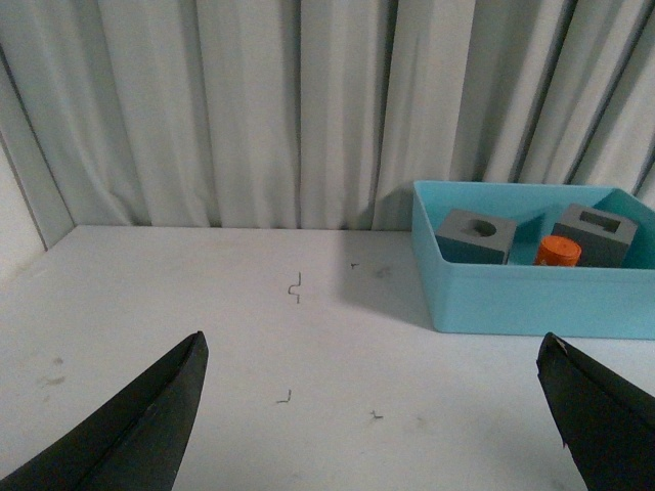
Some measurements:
In the left-right direction, the blue box seen at [504, 309] is displaced from the claw by 18.9 cm right.
Counting only the direction the gripper points, the blue box seen at [504, 309] is ahead of the jaw tips by 28.4 cm.
